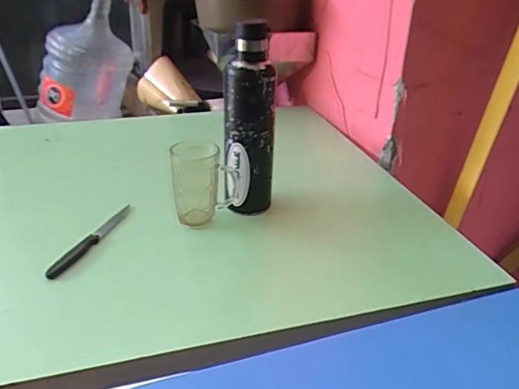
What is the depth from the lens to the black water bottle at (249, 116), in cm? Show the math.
Edges: (251, 20), (245, 214)
Physical size across the view ≈ 30.6 cm
Size in pixels = √((251 − 245)² + (214 − 20)²) = 194 px
Focal length ≈ 480 px
Distance = focal length × physical size / size in pixels = 480 × 30.6 / 194 = 75.7 cm
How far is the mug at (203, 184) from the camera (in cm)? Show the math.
Edges: (199, 141), (199, 227)
Physical size across the view ≈ 14.2 cm
Size in pixels = 227 − 141 = 86 px
Distance = focal length × physical size / size in pixels = 480 × 14.2 / 86 = 79.3 cm
